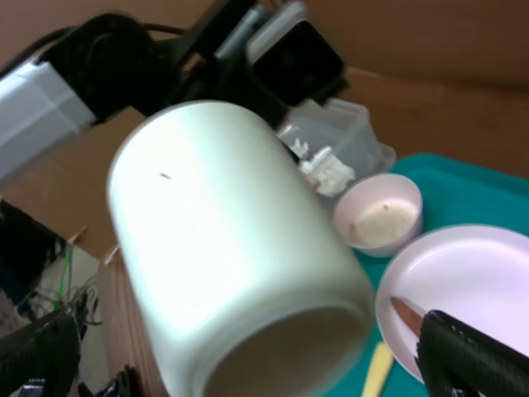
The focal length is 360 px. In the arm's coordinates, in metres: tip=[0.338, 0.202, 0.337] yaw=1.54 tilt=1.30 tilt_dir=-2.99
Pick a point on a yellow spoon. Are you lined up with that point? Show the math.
Yellow spoon: at (381, 358)
Going straight down, the gripper lands: below the image
Error right in the image: about -0.049 m
Error up in the image: about 0.118 m
Image right, in the arm's axes = (cos(yaw), sin(yaw)) = (cos(1.54), sin(1.54)) = (0.031, 1.000)
Image up, in the arm's axes = (-sin(yaw), cos(yaw)) = (-1.000, 0.031)
Move = error right * image right + error up * image up = -0.049 * (0.031, 1.000) + 0.118 * (-1.000, 0.031) = (-0.120, -0.045) m
Target = tip + move = (0.338, 0.202) + (-0.120, -0.045) = (0.218, 0.157) m
Distance to move = sqrt((-0.120)^2 + (-0.045)^2) = 0.128 m
Lined up (within 0.02 m)? 0.128 >= 0.02, so no
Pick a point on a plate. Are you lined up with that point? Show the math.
Plate: at (475, 271)
Going straight down, the gripper lands: below the image
Error right in the image: about 0.076 m
Error up in the image: about 0.185 m
Image right, in the arm's axes = (cos(yaw), sin(yaw)) = (cos(1.54), sin(1.54)) = (0.031, 1.000)
Image up, in the arm's axes = (-sin(yaw), cos(yaw)) = (-1.000, 0.031)
Move = error right * image right + error up * image up = 0.076 * (0.031, 1.000) + 0.185 * (-1.000, 0.031) = (-0.183, 0.082) m
Target = tip + move = (0.338, 0.202) + (-0.183, 0.082) = (0.155, 0.284) m
Distance to move = sqrt((-0.183)^2 + 0.082^2) = 0.201 m
Lined up (within 0.02 m)? 0.201 >= 0.02, so no
